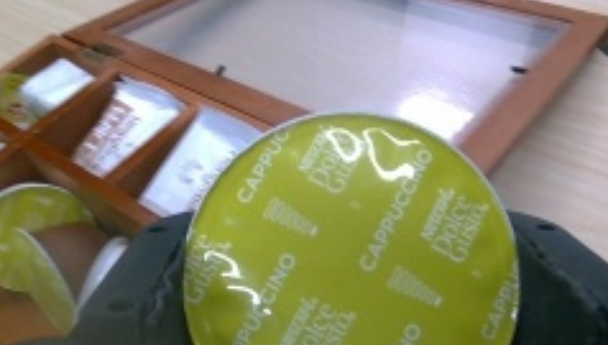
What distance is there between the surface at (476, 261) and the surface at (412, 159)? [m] 0.018m
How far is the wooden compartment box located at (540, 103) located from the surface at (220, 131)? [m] 0.145m
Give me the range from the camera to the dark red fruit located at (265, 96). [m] not visible
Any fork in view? no
